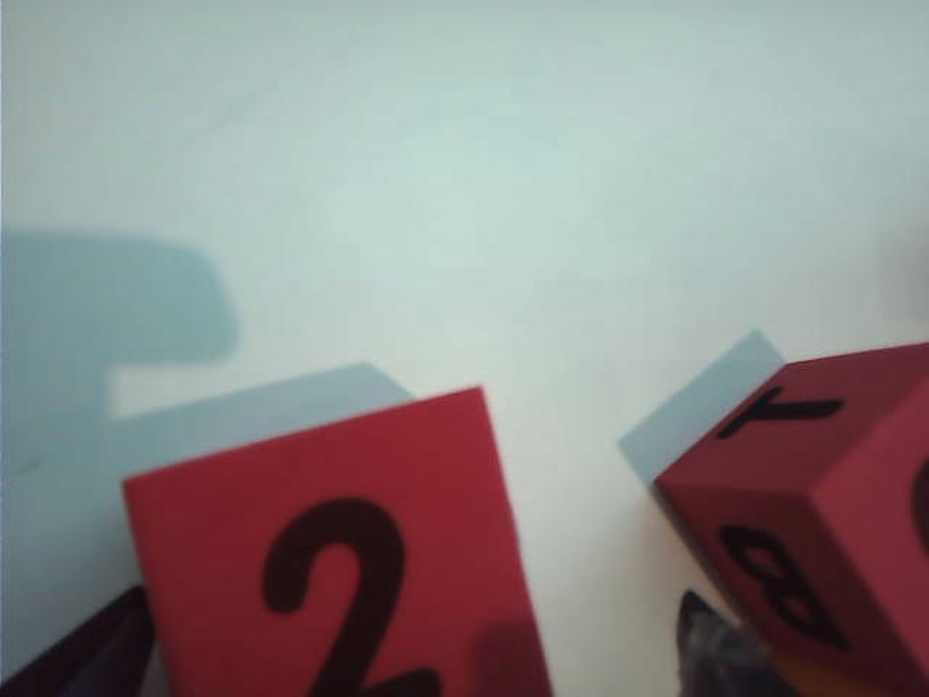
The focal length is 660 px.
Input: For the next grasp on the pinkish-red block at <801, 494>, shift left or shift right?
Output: Right.
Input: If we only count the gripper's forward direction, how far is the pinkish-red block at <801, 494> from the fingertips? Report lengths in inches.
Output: 1.0 in forward.
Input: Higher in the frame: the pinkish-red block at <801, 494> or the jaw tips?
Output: The pinkish-red block at <801, 494>.
